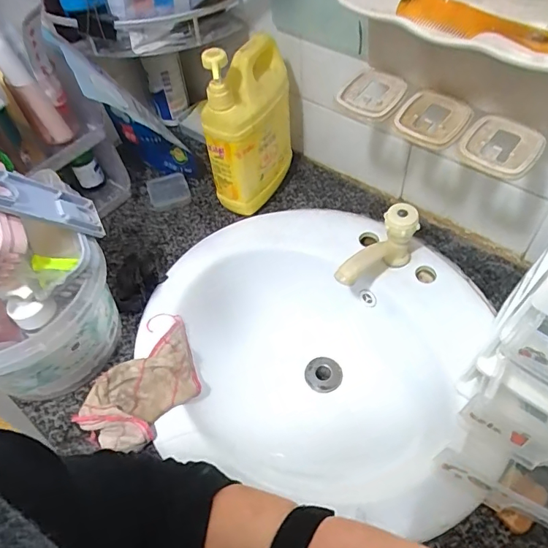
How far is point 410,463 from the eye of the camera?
549mm

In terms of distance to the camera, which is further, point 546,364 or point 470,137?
point 470,137

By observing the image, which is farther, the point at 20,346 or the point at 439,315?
the point at 439,315

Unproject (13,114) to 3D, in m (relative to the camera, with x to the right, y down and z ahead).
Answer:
(-0.373, -0.229, 0.671)

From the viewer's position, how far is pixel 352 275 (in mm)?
603

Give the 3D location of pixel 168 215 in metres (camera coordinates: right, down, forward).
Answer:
(-0.176, -0.098, 0.781)

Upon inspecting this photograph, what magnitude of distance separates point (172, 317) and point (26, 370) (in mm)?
196

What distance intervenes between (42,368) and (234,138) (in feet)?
1.22

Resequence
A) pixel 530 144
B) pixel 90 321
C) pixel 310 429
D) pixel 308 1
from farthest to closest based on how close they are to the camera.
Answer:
pixel 310 429, pixel 308 1, pixel 90 321, pixel 530 144

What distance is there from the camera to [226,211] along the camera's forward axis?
0.77m

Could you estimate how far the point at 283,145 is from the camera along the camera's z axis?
730 millimetres

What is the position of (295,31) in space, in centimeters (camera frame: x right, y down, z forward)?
(3.2, -35.8, 69.2)

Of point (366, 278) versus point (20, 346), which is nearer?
point (20, 346)

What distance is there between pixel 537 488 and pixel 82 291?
1.759 ft

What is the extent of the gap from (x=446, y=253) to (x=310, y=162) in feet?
0.93

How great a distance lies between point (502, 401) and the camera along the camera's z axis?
538 millimetres

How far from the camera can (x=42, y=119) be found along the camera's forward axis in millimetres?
689

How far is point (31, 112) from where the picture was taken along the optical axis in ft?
2.23

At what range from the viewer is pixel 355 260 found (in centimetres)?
60.6

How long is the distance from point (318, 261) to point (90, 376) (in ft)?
1.18

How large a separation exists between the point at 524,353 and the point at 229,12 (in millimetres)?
633

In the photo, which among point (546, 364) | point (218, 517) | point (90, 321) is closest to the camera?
point (218, 517)

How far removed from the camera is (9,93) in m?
0.65
